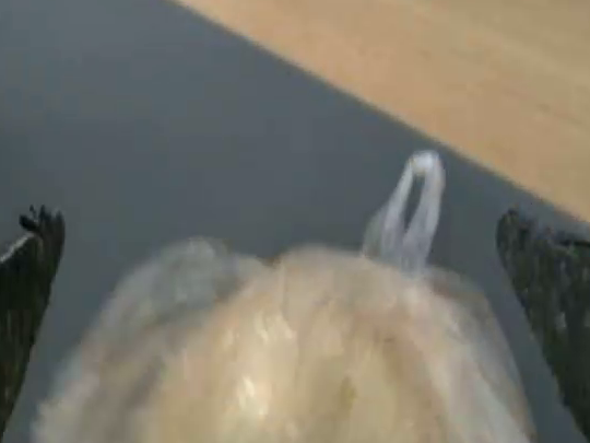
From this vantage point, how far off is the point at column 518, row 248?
4.9 in

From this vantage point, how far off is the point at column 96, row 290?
6.9 in

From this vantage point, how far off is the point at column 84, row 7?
10.5 in

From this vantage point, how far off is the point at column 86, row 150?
8.3 in

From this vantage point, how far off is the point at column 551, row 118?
9.7 in

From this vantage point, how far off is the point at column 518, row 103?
9.9 in

